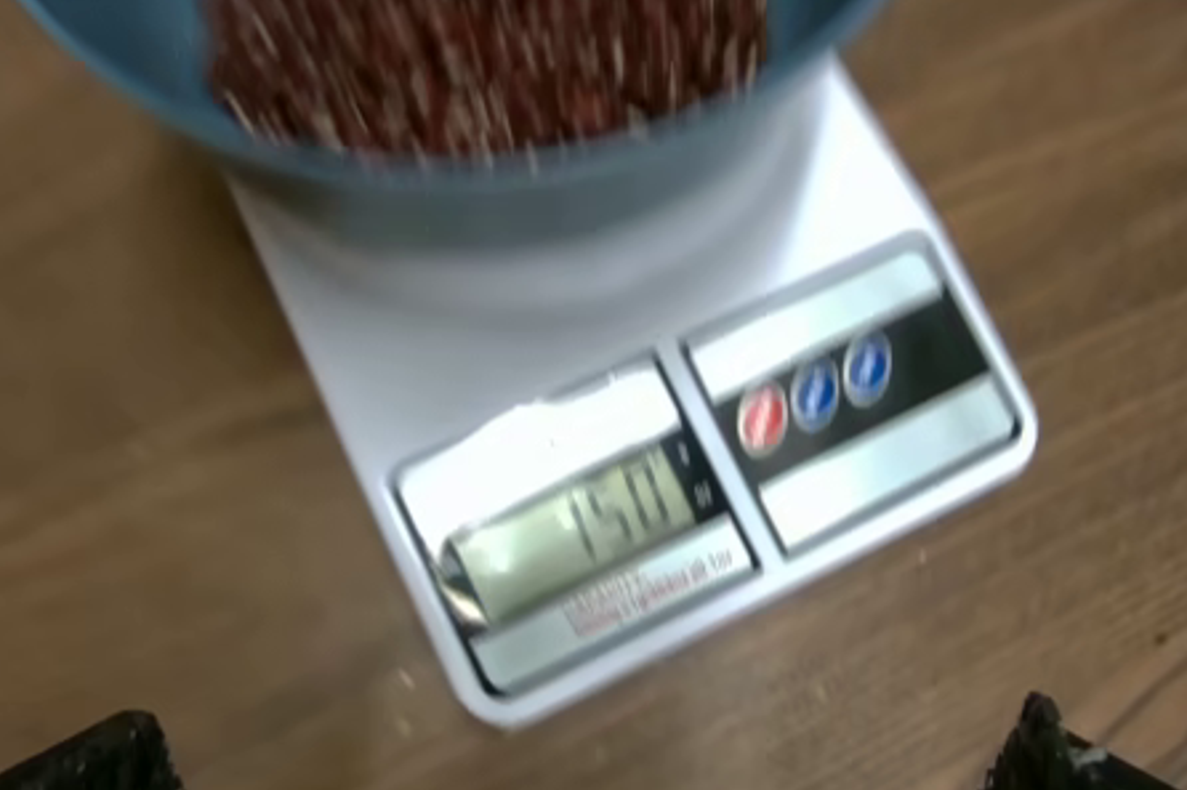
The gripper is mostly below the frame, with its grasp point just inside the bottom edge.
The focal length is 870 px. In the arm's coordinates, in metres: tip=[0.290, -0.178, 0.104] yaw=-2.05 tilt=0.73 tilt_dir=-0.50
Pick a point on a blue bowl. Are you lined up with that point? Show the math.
Blue bowl: pixel (126, 19)
Going straight down, the gripper lands at: (583, 728)
Error right in the image ≈ -0.091 m
Error up in the image ≈ 0.132 m
Image right, in the arm's axes = (cos(yaw), sin(yaw)) = (cos(-2.05), sin(-2.05)) = (-0.461, -0.887)
Image up, in the arm's axes = (-sin(yaw), cos(yaw)) = (0.887, -0.461)
Move = error right · image right + error up · image up = -0.091 · (-0.461, -0.887) + 0.132 · (0.887, -0.461) = (0.159, 0.020) m
Target = tip + move = (0.290, -0.178) + (0.159, 0.020) = (0.449, -0.158) m
Length of the move = √(0.159² + 0.020²) = 0.160 m
Lined up (within 0.02 m)? 0.160 ≥ 0.02, so no
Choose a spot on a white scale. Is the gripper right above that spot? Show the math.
White scale: pixel (669, 402)
Going straight down, the gripper lands at: (583, 728)
Error right in the image ≈ 0.019 m
Error up in the image ≈ 0.073 m
Image right, in the arm's axes = (cos(yaw), sin(yaw)) = (cos(-2.05), sin(-2.05)) = (-0.461, -0.887)
Image up, in the arm's axes = (-sin(yaw), cos(yaw)) = (0.887, -0.461)
Move = error right · image right + error up · image up = 0.019 · (-0.461, -0.887) + 0.073 · (0.887, -0.461) = (0.056, -0.051) m
Target = tip + move = (0.290, -0.178) + (0.056, -0.051) = (0.346, -0.229) m
Length of the move = √(0.056² + (-0.051)²) = 0.076 m
Lined up (within 0.02 m)? 0.076 ≥ 0.02, so no
